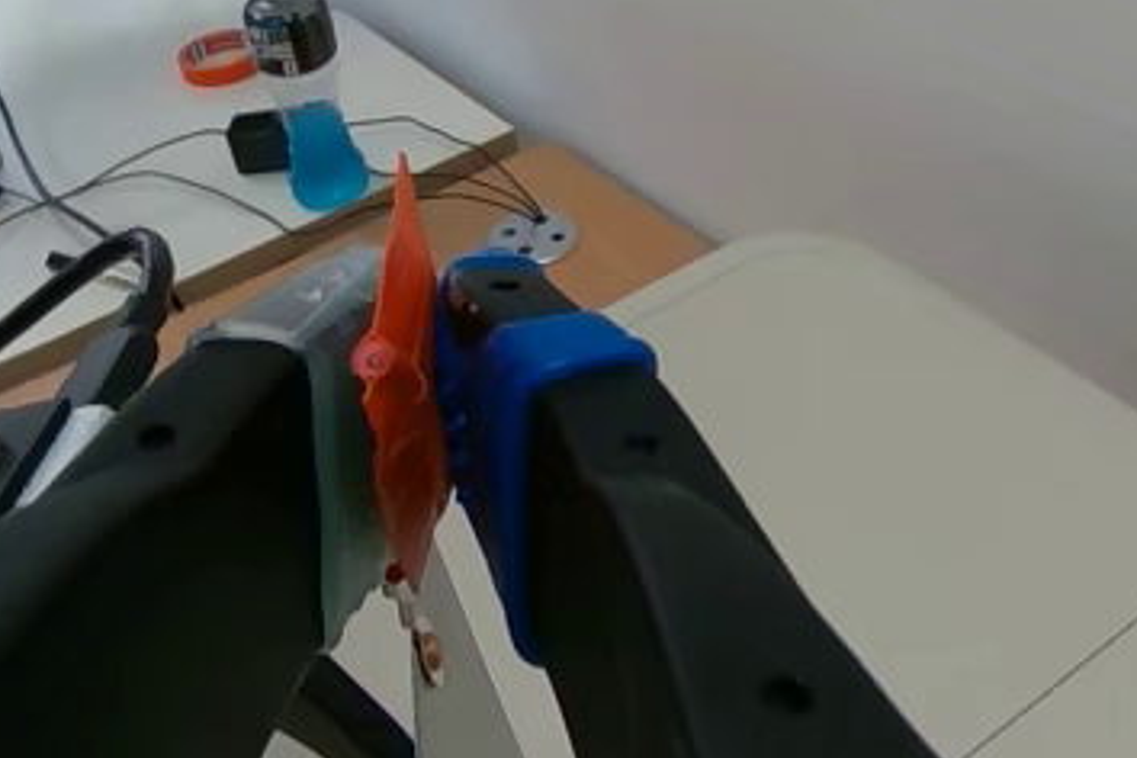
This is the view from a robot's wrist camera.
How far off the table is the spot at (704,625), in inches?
~13.6 inches
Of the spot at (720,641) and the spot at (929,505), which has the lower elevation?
The spot at (929,505)
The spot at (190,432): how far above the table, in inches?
~13.5 inches
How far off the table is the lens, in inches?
~16.0 inches
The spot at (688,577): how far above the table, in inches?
~13.6 inches
